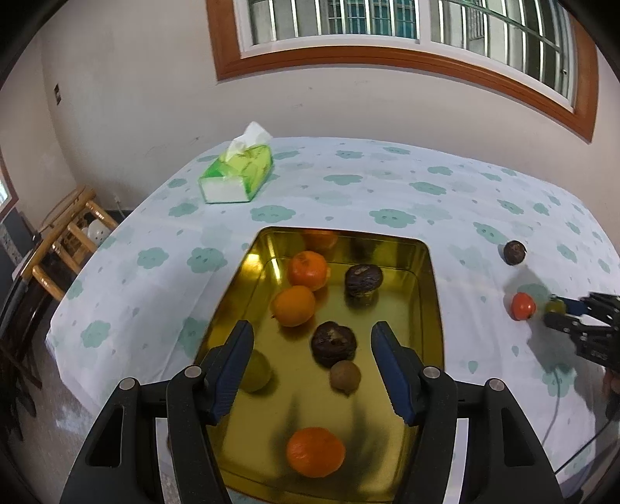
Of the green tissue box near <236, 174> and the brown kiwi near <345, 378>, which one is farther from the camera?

Looks like the green tissue box.

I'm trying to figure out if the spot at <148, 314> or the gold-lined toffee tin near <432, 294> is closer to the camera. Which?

I'd say the gold-lined toffee tin near <432, 294>.

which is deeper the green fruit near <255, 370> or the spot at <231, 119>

The spot at <231, 119> is more distant.

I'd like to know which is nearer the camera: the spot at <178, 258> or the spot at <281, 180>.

Looks like the spot at <178, 258>.

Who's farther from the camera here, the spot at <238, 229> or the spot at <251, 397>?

I think the spot at <238, 229>.

